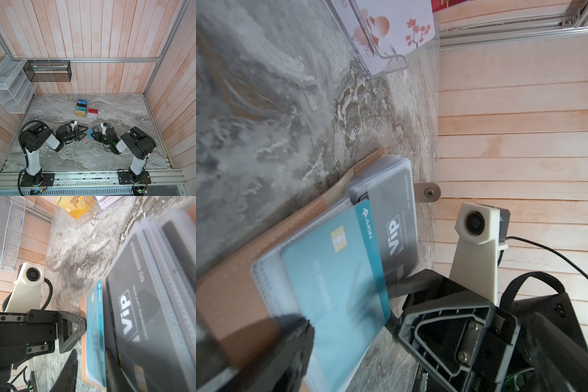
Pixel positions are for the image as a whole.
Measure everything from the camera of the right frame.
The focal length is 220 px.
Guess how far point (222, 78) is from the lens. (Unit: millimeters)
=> around 77 millimeters
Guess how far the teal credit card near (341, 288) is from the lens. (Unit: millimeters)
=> around 117 millimeters
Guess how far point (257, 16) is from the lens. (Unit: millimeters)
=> around 88 millimeters
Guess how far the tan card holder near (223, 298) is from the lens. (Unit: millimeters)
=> around 75 millimeters
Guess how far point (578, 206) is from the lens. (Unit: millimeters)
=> around 583 millimeters
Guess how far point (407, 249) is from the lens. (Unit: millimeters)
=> around 181 millimeters
